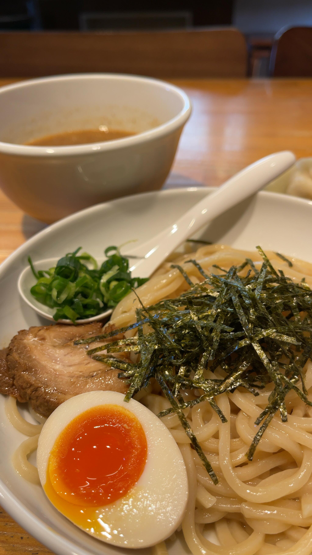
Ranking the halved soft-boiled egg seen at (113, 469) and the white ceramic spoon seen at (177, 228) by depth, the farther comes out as the white ceramic spoon.
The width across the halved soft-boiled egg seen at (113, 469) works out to 4.2 centimeters.
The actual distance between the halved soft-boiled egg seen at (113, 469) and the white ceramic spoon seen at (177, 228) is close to 11.7 centimeters.
